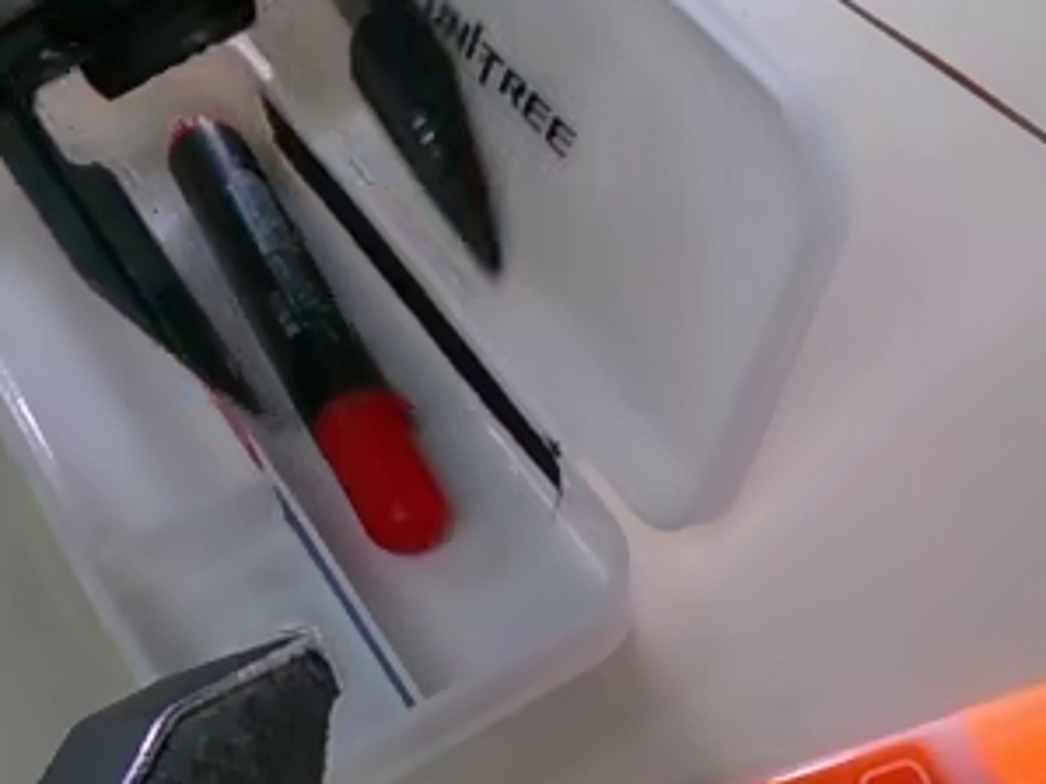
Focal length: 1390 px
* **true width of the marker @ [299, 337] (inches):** 0.7
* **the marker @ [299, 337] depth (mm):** 272
